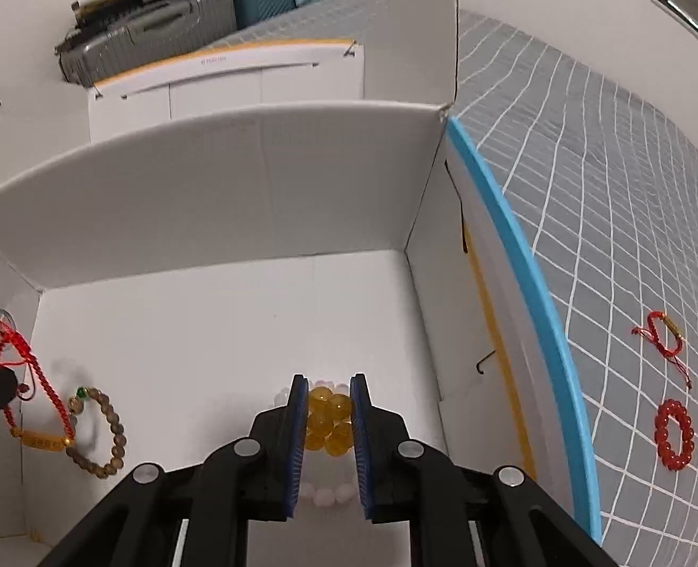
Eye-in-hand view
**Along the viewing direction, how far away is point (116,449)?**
146 mm

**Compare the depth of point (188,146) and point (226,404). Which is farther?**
point (226,404)

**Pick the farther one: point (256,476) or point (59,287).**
point (59,287)

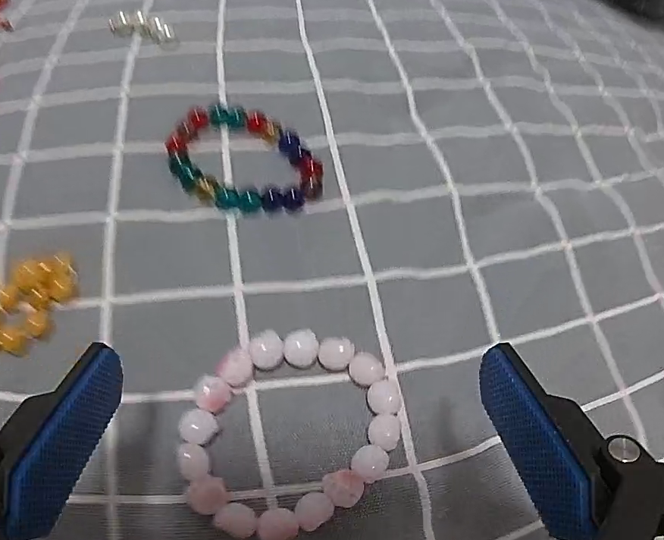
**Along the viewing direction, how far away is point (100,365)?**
99 mm

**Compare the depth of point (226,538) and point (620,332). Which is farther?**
point (620,332)

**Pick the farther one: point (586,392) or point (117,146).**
point (117,146)

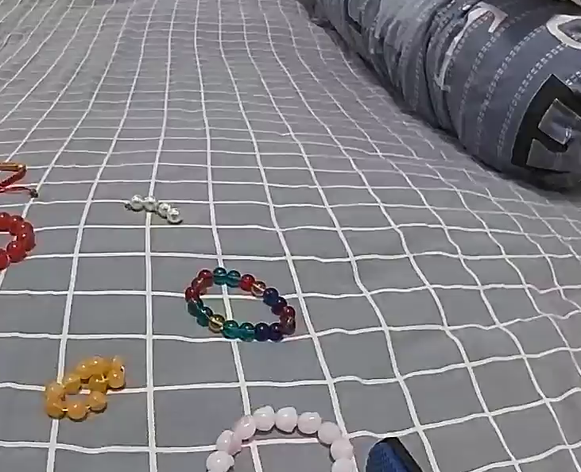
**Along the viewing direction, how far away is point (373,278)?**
343 mm

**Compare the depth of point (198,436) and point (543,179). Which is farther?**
point (543,179)

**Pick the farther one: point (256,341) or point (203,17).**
point (203,17)

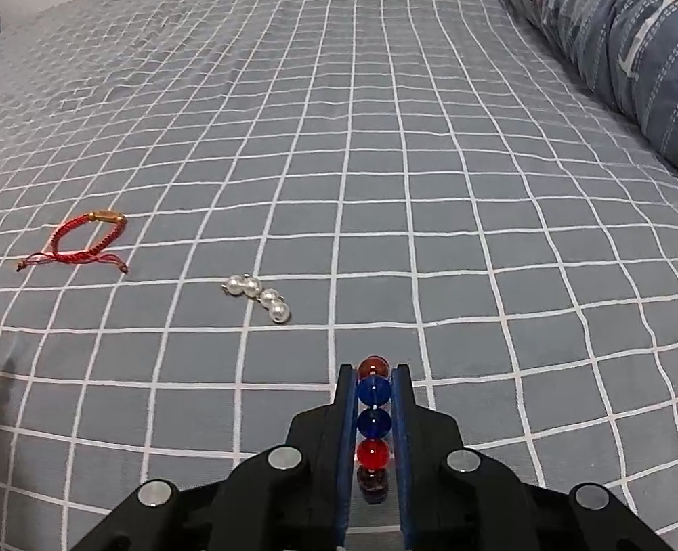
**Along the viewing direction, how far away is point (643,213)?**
273 mm

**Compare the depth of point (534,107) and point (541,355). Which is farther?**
point (534,107)

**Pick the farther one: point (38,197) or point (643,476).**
point (38,197)

